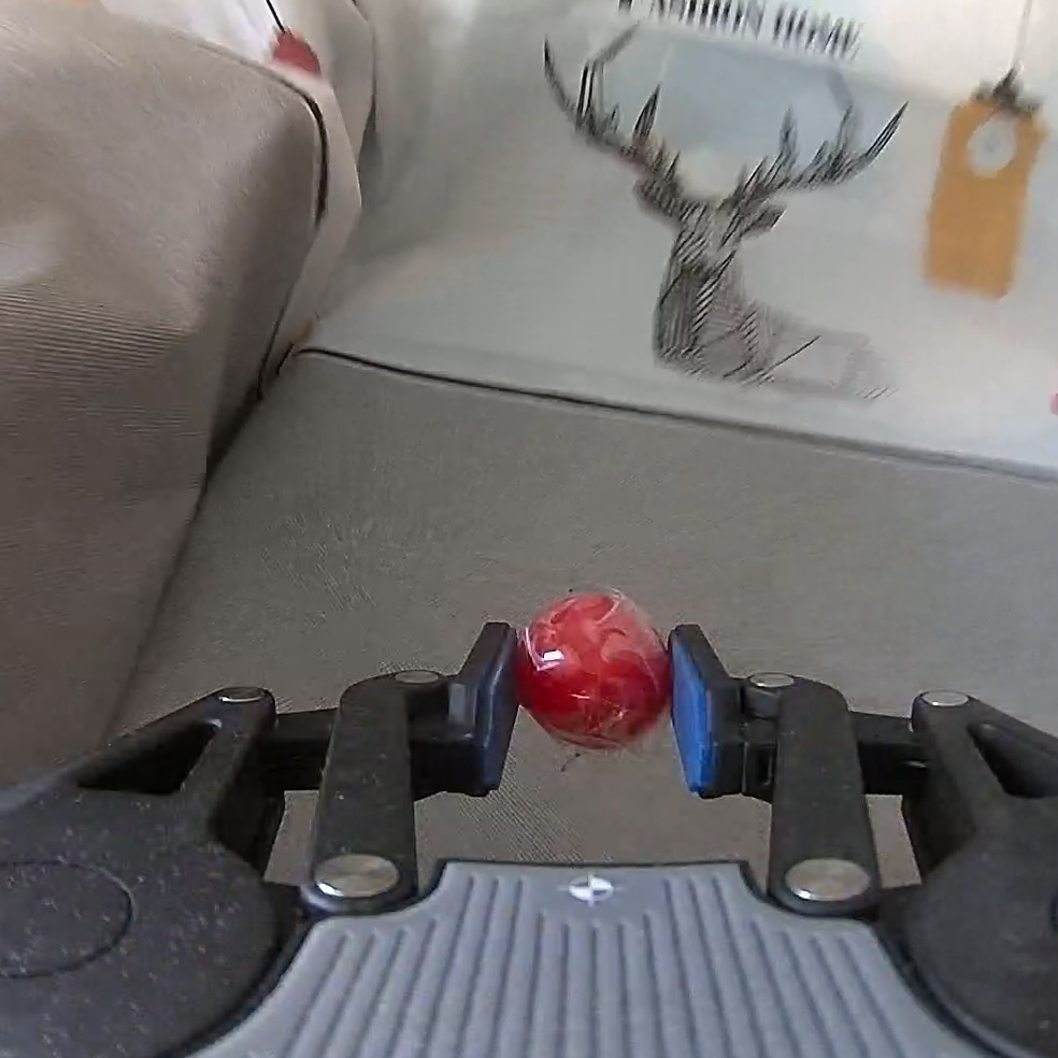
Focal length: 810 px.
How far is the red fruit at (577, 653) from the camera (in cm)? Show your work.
True span ≈ 2.9 cm
Endpoints: (537, 613), (650, 726)
Span in pixels = √((650 − 537)² + (726 − 613)²) = 160 px
Distance = focal length × true span ÷ span in pixels = 810 × 2.9 ÷ 160 = 14.7 cm
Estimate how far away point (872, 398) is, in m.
0.38
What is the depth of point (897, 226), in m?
0.41
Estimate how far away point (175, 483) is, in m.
0.21
